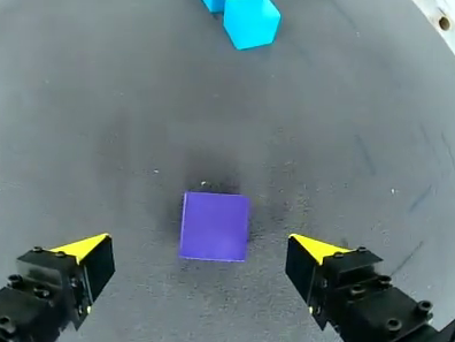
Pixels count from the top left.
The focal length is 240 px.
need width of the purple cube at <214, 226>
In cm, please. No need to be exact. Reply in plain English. The width of the purple cube at <214, 226> is 3 centimeters.
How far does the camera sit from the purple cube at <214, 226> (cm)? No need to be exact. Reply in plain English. The distance between the lens and the purple cube at <214, 226> is 10 centimeters.
